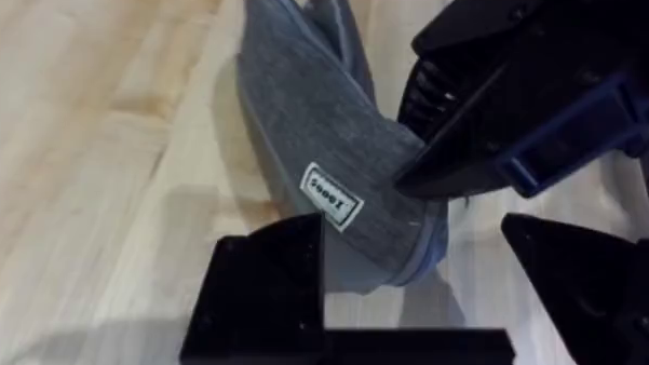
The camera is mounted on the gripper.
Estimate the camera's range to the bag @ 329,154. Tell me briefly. About 22.1cm from the camera.
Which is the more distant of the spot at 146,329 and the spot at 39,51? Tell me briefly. The spot at 39,51 is the more distant one.
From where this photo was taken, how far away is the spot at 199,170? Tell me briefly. 28.4cm.
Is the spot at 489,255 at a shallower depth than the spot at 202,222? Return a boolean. false
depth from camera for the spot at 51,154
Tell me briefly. Roughly 26.2cm from the viewpoint.
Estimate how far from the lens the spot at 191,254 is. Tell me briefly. Depth: 25.7cm.
